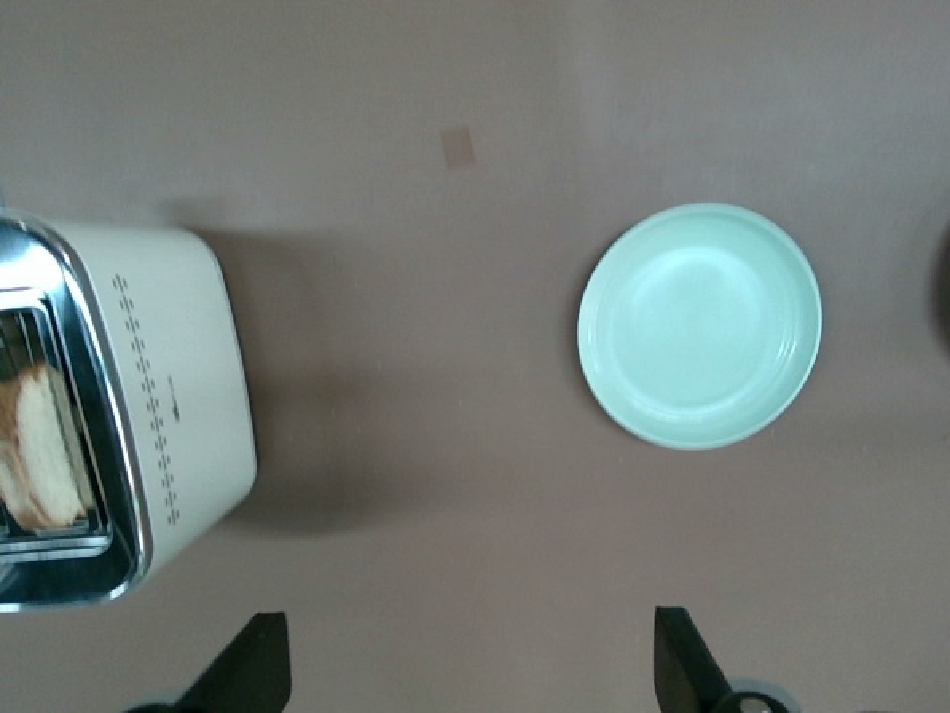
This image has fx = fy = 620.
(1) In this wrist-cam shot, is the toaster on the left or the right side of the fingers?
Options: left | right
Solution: left
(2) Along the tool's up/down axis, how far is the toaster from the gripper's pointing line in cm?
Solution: Up by 1.0 cm
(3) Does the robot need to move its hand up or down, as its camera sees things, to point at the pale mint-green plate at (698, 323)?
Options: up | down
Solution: up
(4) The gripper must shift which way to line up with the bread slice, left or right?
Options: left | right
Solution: left
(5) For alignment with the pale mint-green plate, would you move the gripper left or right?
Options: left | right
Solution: right
